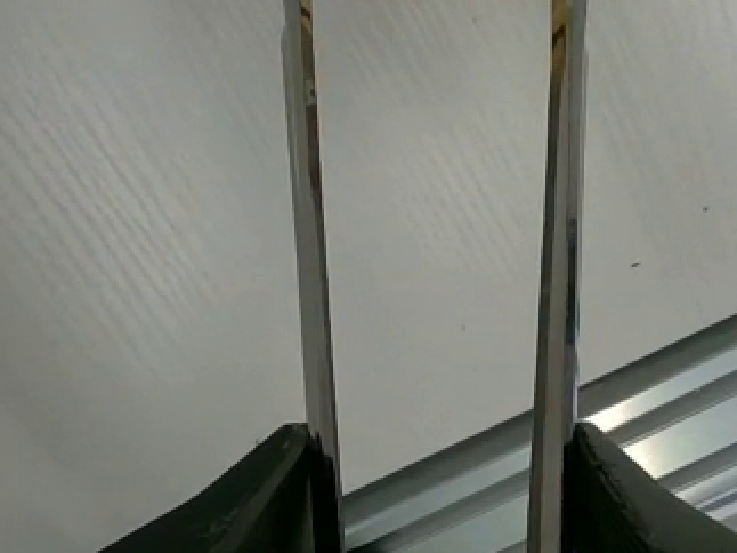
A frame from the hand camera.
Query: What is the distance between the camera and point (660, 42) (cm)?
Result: 25.9 centimetres
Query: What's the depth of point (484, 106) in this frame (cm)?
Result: 26.7 centimetres
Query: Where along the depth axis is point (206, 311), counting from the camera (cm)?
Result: 29.3 centimetres
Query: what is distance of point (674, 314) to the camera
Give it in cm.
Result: 29.7 centimetres
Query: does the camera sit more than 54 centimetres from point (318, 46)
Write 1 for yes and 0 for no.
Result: 0
